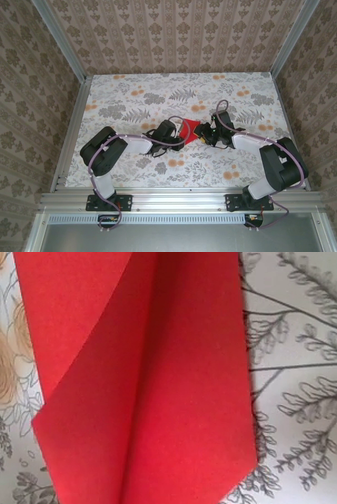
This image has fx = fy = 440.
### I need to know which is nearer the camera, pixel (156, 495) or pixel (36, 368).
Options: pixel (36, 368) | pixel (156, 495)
pixel (156, 495)

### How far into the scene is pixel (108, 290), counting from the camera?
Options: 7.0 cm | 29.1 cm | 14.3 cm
14.3 cm

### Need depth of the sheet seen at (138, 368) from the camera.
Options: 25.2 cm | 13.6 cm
13.6 cm

